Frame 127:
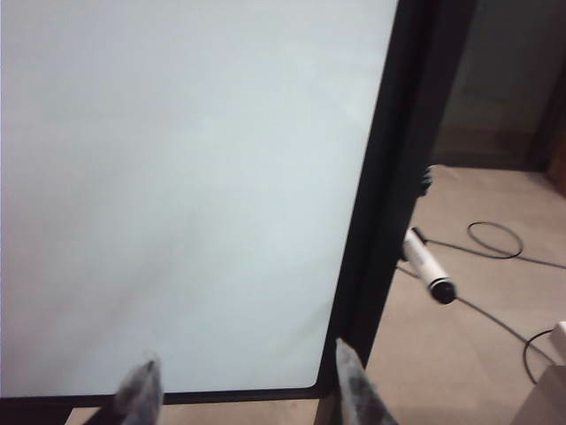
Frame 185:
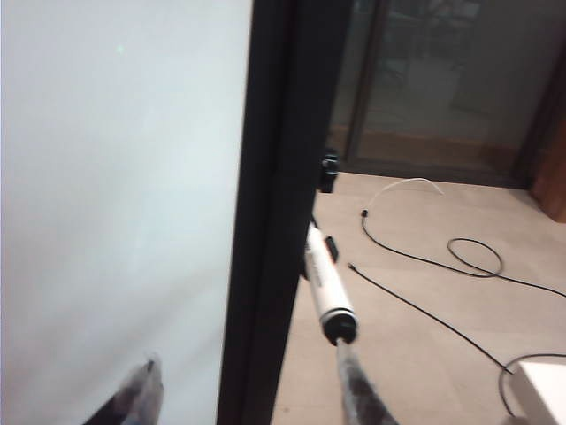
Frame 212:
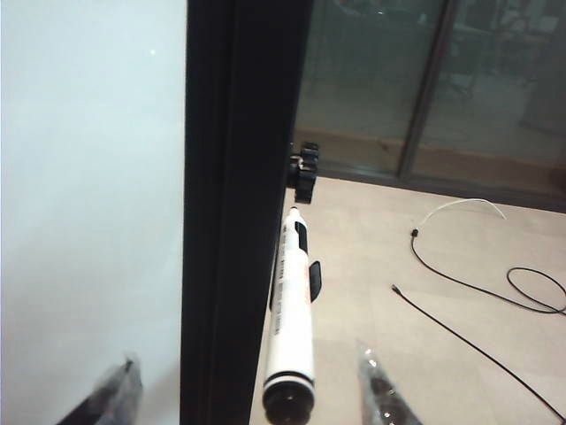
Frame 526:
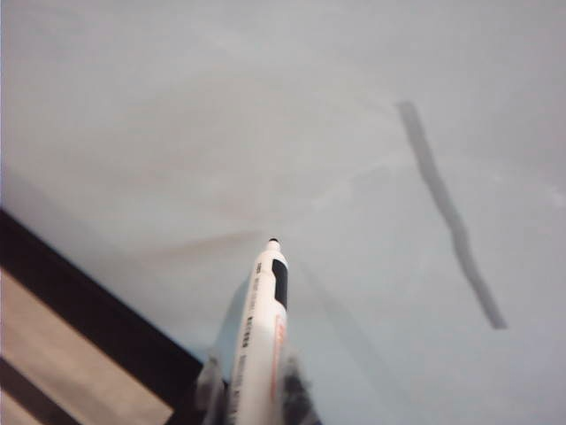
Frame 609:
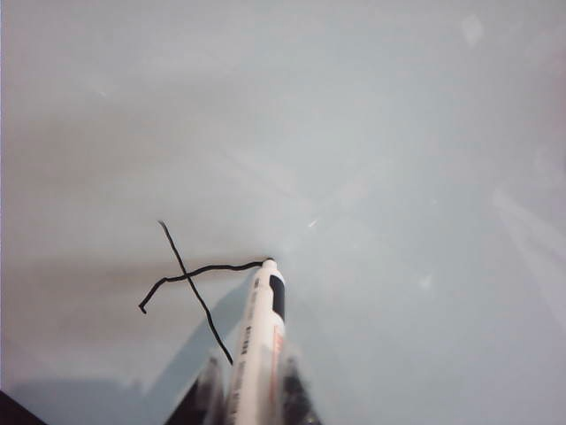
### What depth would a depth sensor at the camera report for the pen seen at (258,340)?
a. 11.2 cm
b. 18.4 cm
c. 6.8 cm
a. 11.2 cm

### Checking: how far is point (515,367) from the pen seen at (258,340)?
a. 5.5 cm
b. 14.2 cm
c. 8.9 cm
b. 14.2 cm

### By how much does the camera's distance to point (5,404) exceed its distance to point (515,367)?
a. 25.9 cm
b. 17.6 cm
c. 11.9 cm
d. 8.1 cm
c. 11.9 cm

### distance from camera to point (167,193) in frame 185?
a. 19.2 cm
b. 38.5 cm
a. 19.2 cm

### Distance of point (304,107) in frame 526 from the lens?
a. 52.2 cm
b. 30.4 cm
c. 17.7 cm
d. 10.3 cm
c. 17.7 cm

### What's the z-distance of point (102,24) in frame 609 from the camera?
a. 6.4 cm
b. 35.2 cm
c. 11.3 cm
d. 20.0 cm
d. 20.0 cm

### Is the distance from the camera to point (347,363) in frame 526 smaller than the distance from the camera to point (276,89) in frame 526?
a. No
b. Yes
a. No

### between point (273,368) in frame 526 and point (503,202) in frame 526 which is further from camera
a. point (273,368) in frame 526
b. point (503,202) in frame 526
b. point (503,202) in frame 526

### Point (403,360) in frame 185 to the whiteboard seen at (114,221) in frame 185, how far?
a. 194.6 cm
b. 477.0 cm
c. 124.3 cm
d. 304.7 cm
c. 124.3 cm

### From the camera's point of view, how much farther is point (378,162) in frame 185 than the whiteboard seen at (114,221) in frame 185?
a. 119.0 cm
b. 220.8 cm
b. 220.8 cm

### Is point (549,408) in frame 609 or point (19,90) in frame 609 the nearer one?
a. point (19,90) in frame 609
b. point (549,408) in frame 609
b. point (549,408) in frame 609

